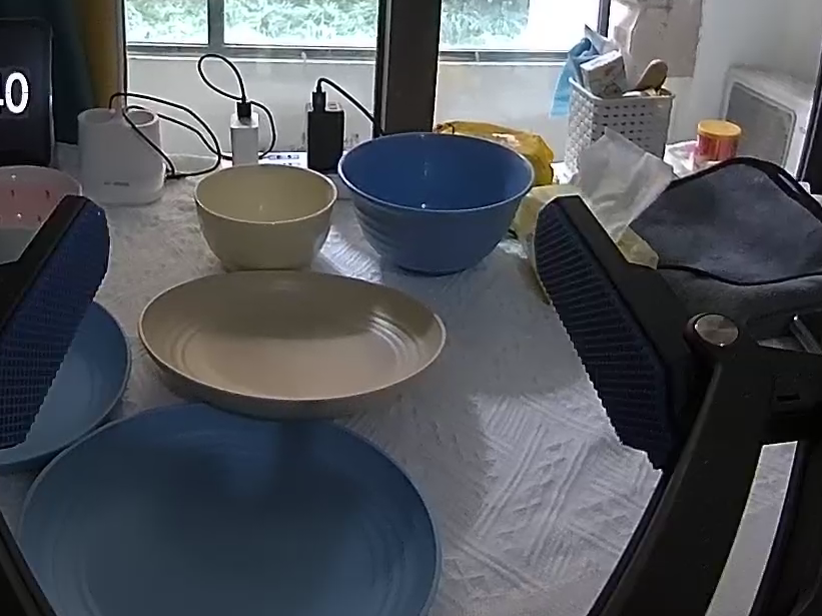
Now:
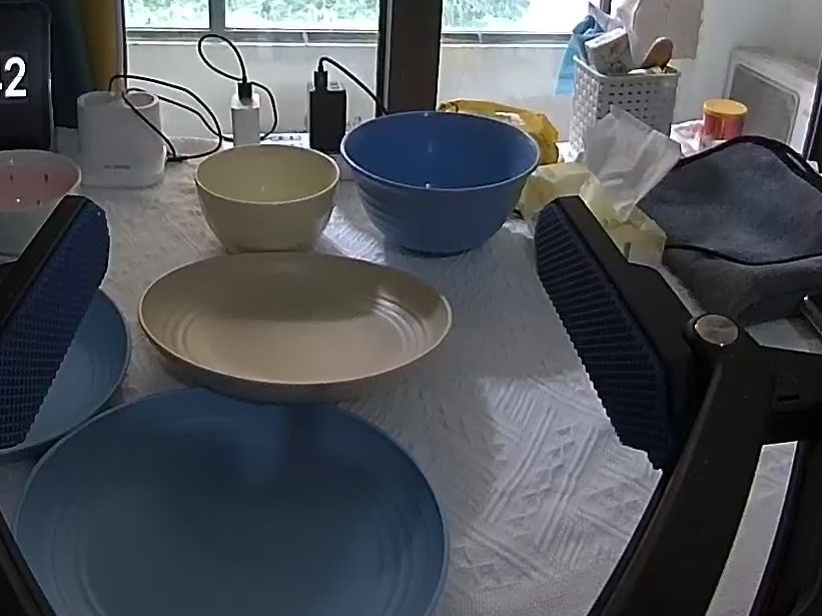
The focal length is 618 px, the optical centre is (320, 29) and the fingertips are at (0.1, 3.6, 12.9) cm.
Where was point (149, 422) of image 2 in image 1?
[147, 436]
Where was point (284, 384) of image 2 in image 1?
[281, 399]
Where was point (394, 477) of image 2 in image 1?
[387, 491]
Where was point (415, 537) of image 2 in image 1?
[407, 549]
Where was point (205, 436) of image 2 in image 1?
[202, 450]
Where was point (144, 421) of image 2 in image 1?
[143, 435]
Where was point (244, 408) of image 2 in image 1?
[241, 423]
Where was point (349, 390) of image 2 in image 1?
[345, 406]
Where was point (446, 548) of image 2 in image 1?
[437, 560]
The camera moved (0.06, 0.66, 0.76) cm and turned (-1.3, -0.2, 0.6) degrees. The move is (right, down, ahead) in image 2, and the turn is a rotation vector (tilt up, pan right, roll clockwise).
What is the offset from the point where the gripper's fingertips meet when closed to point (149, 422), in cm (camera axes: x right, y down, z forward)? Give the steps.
In image 1: (147, 436)
Lens distortion: too large to triangulate
Depth by eye ~ 27.3 cm
Right of the camera ~ -9.1 cm
Down from the camera ~ 21.0 cm
Offset = (right, down, depth) - fingertips = (-9.1, 21.0, 27.3) - (0.1, 3.6, 12.9) = (-9.2, 17.4, 14.4) cm
Would the fingertips close on that exact spot? no
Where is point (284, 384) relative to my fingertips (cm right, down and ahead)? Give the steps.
In image 1: (281, 399)
Lens distortion: too large to triangulate
Depth by eye ~ 26.9 cm
Right of the camera ~ -1.7 cm
Down from the camera ~ 17.5 cm
Offset = (right, down, depth) - fingertips = (-1.7, 17.5, 26.9) - (0.1, 3.6, 12.9) = (-1.8, 13.9, 14.0) cm
Would the fingertips close on that exact spot? no
